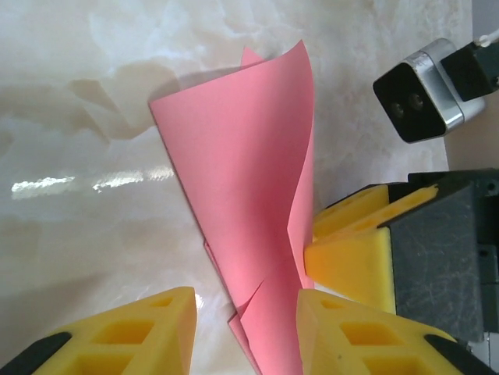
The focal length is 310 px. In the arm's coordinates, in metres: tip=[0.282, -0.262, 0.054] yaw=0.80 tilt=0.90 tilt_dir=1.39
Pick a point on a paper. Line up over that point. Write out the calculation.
Paper: at (236, 132)
Going straight down, the gripper lands at: (173, 276)
Gap right in the image: about 0.033 m
Gap up in the image: about 0.061 m
Image right, in the arm's axes = (cos(yaw), sin(yaw)) = (cos(0.80), sin(0.80)) = (0.697, 0.717)
Image up, in the arm's axes = (-sin(yaw), cos(yaw)) = (-0.717, 0.697)
Move = gap right * image right + gap up * image up = 0.033 * (0.697, 0.717) + 0.061 * (-0.717, 0.697) = (-0.021, 0.066) m
Goal = tip + move = (0.282, -0.262) + (-0.021, 0.066) = (0.261, -0.196) m
Length of the move = sqrt((-0.021)^2 + 0.066^2) = 0.069 m
Lined up already (within 0.02 m)? 0.069 >= 0.02, so no
